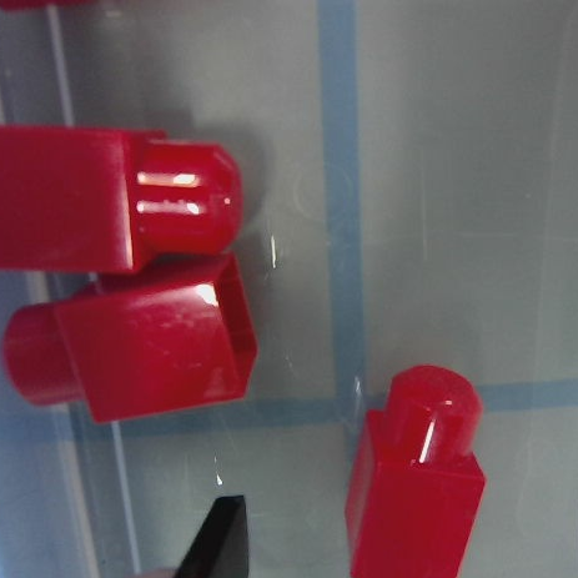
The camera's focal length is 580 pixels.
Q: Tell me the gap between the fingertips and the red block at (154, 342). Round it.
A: About 8 cm from the red block at (154, 342).
